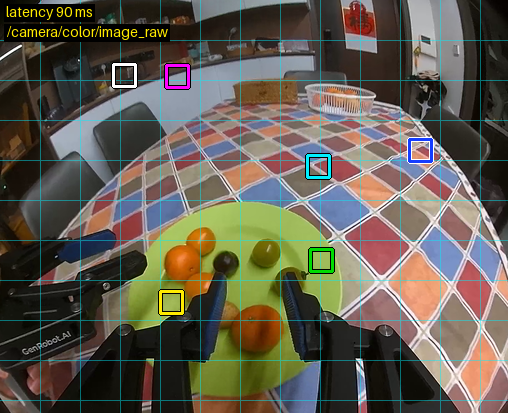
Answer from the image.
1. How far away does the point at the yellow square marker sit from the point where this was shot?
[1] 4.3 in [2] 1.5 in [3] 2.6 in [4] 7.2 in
[4]
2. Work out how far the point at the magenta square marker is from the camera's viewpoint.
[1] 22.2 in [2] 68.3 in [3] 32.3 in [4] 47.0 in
[4]
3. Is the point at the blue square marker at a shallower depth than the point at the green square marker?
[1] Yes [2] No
[2]
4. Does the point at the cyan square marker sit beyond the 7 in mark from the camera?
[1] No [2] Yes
[2]
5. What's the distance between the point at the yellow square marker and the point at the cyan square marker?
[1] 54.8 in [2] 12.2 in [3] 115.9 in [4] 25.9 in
[2]
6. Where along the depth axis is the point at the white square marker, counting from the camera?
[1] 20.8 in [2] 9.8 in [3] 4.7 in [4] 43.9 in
[4]
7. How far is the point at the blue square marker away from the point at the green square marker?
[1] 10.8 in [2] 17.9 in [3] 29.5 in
[2]
